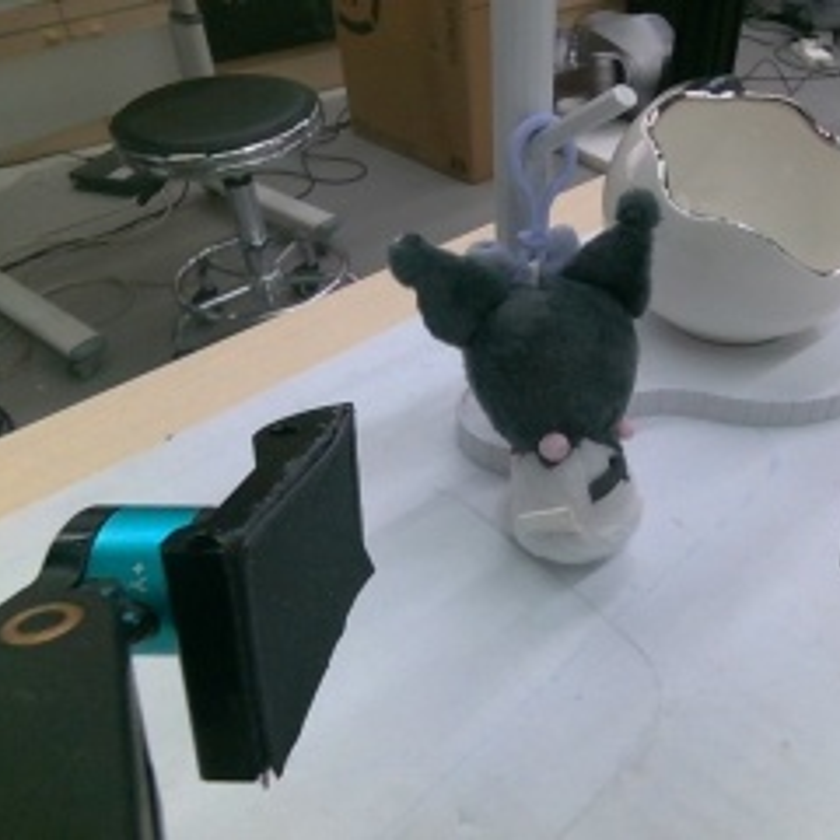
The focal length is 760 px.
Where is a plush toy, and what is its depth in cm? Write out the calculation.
Location: (533, 320)
Opposite edges: (530, 268), (587, 557)
Apparent span = √((587 - 530)² + (557 - 268)²) = 295 px
Actual span ≈ 10.3 cm
Depth = focal length · actual span / apparent span = 760 · 10.3 / 295 = 26.5 cm
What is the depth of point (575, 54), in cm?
209.9
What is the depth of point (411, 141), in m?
2.074
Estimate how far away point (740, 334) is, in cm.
35.0
